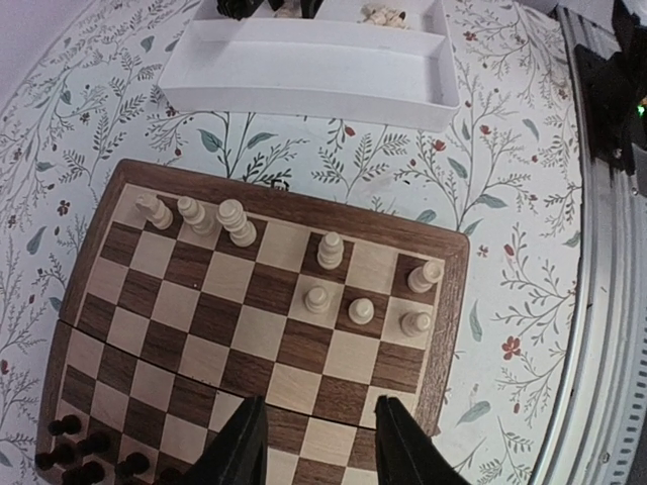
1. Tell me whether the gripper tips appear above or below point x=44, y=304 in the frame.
The gripper tips appear below point x=44, y=304 in the frame.
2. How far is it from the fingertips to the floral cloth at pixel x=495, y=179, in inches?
Close to 10.2 inches.
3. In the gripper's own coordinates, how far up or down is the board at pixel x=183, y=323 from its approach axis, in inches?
It's 2.2 inches down.
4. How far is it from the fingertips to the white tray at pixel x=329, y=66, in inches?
Close to 12.1 inches.
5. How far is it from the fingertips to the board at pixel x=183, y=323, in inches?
Close to 5.9 inches.
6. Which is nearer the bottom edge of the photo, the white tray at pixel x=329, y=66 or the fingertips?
The fingertips are nearer the bottom of the photo than the white tray at pixel x=329, y=66.
